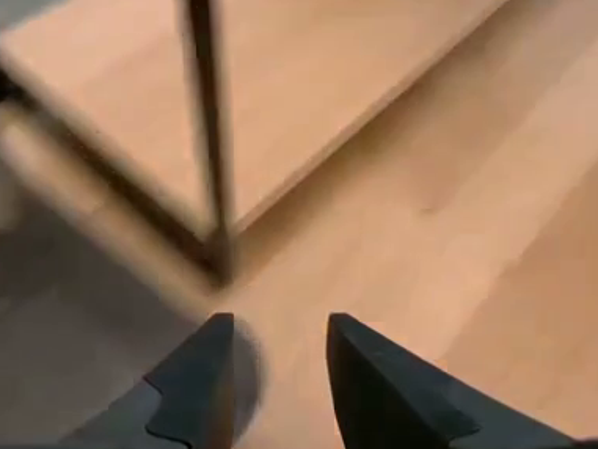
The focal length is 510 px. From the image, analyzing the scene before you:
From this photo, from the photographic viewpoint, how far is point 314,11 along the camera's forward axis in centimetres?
30.9

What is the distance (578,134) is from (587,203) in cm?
5.2

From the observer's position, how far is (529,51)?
373 millimetres

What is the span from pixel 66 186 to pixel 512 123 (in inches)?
10.93

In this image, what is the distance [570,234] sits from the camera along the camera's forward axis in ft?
0.966

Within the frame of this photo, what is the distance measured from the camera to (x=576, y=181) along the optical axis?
314 millimetres

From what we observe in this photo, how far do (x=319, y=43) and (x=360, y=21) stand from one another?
0.031m

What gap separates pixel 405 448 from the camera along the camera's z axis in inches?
2.67

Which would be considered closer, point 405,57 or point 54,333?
point 54,333

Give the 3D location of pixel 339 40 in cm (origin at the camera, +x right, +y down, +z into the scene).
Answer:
(2.2, -10.4, 29.7)

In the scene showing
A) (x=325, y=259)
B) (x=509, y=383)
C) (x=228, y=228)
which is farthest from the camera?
(x=325, y=259)

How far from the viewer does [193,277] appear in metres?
0.265

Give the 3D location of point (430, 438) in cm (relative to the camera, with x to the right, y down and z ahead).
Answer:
(1.5, 2.5, 6.1)

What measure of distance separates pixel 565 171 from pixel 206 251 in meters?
0.215

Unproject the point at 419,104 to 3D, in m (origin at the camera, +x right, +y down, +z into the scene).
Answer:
(0.076, -0.077, 0.342)

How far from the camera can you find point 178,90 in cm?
27.2

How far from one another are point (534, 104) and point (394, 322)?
0.184 metres

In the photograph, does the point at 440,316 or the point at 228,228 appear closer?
the point at 228,228

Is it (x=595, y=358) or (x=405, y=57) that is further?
(x=405, y=57)

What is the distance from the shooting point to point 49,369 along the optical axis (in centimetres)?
23.3

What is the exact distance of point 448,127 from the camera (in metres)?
0.332

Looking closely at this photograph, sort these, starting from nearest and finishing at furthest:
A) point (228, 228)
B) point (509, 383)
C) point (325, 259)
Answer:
point (228, 228) < point (509, 383) < point (325, 259)

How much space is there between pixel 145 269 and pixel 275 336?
0.260ft
